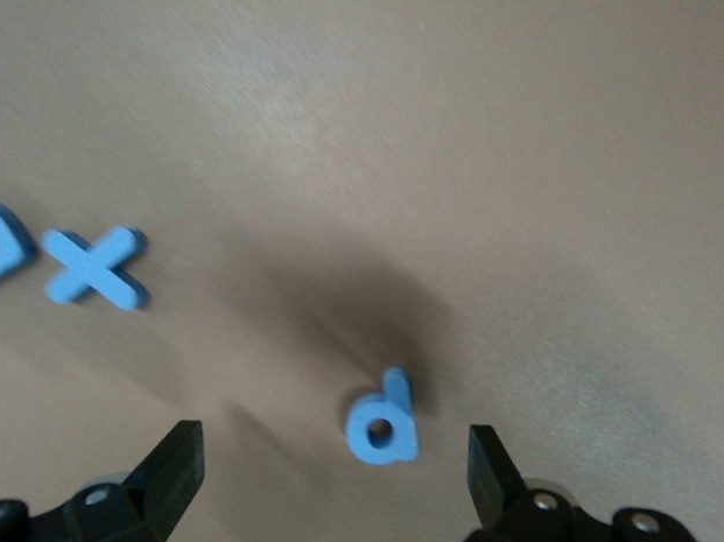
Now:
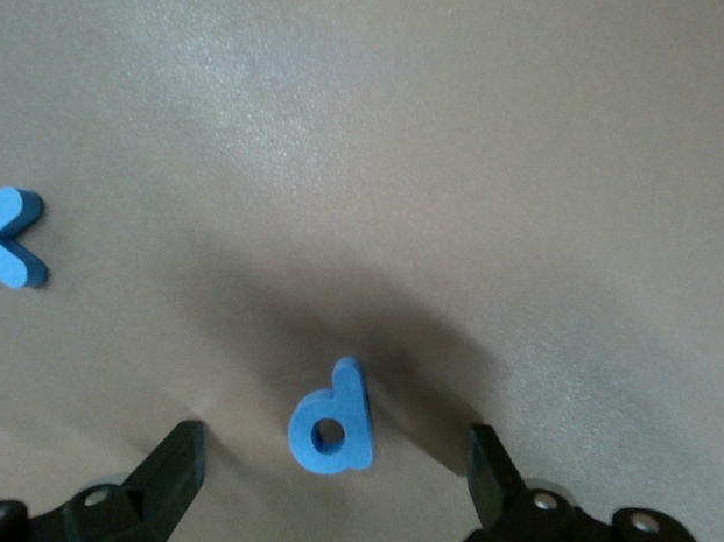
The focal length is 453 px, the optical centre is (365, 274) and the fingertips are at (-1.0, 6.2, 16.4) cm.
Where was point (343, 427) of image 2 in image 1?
[392, 426]
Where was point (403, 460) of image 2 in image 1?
[440, 453]
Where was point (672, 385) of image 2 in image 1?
[671, 392]
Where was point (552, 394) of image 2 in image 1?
[567, 400]
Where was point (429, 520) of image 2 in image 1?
[461, 506]
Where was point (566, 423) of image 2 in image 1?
[579, 424]
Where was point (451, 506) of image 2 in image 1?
[467, 498]
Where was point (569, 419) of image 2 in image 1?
[582, 420]
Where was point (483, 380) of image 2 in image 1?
[506, 385]
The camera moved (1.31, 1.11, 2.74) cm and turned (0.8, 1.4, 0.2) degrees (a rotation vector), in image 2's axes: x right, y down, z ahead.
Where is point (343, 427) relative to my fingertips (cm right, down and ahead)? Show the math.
Same point in image 1: (392, 426)
Lens distortion: small
With the camera's turn undone = (392, 426) rotated by (-0.8, -1.4, -0.2) degrees = (382, 433)
Shift in x = 382 - 343 = 39 px
Pixels from centre = 382 - 365 = 17 px
Depth = (focal length × move right - pixels from centre × move ahead) / shift = (453 × 1.31 - 17 × 2.74) / 39 = (593.43 - 46.58) / 39 = 546.85 / 39 = 14.0 cm
Right of the camera = (x - centre x) × depth / focal length = (343 - 365) × 14.0 / 453 = -0.7 cm
Down from the camera = (y - centre y) × depth / focal length = (427 - 274) × 14.0 / 453 = 4.7 cm
Offset = (right, down, depth) - fingertips = (-0.7, 4.7, 14.0) - (-1.0, 6.2, 16.4) = (0.3, -1.5, -2.4) cm
Would the fingertips close on that exact spot? maybe
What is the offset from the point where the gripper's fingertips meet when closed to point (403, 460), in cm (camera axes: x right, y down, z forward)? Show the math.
Same point in image 1: (440, 453)
Lens distortion: small
With the camera's turn undone = (440, 453) rotated by (-0.8, -1.4, -0.2) degrees = (430, 459)
Shift in x = 430 - 403 = 27 px
Pixels from centre = 430 - 365 = 65 px
Depth = (focal length × move right - pixels from centre × move ahead) / shift = (453 × 1.31 - 65 × 2.74) / 27 = (593.43 - 178.1) / 27 = 415.33 / 27 = 15.4 cm
Right of the camera = (x - centre x) × depth / focal length = (403 - 365) × 15.4 / 453 = 1.3 cm
Down from the camera = (y - centre y) × depth / focal length = (460 - 274) × 15.4 / 453 = 6.3 cm
Offset = (right, down, depth) - fingertips = (1.3, 6.3, 15.4) - (-1.0, 6.2, 16.4) = (2.3, 0.1, -1.0) cm
Would the fingertips close on that exact spot? maybe
